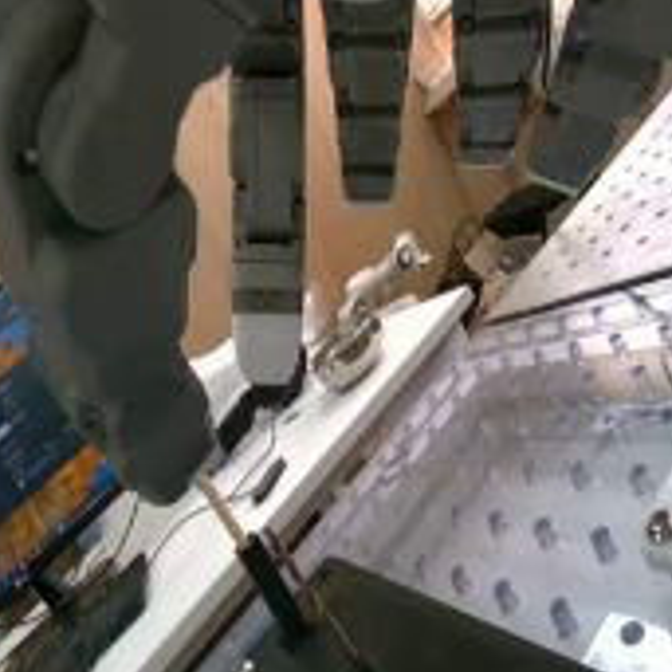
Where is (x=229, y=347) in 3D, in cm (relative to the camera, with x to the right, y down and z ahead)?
(-20.8, 1.8, 105.5)

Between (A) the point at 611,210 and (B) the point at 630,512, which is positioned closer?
(B) the point at 630,512

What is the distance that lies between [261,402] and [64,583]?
1.346 feet

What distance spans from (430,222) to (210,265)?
4.569 ft

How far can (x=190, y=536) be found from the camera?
2.455 feet

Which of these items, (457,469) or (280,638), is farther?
(457,469)

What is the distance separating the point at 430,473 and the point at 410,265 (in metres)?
2.558

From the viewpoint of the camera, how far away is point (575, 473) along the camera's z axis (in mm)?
206

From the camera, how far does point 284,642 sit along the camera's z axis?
0.777 ft

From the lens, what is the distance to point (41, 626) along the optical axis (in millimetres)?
860

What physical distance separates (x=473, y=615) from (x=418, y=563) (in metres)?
0.045

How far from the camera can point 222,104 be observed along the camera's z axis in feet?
8.818

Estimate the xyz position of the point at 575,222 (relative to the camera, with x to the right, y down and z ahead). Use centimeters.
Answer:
(19.1, -6.8, 43.1)

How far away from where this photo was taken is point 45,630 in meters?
0.824

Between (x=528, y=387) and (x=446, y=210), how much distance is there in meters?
3.163

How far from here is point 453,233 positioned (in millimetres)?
3326

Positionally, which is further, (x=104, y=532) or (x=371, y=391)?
(x=104, y=532)

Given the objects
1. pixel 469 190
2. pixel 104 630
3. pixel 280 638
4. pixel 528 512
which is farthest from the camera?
pixel 469 190

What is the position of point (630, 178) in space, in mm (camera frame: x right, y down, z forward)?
(228, -92, 420)

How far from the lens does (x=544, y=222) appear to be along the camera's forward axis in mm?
2359

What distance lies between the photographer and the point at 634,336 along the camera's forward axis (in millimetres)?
250

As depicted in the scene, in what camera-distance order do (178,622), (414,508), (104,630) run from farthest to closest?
(104,630) → (178,622) → (414,508)

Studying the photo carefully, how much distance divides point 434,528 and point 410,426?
0.105m
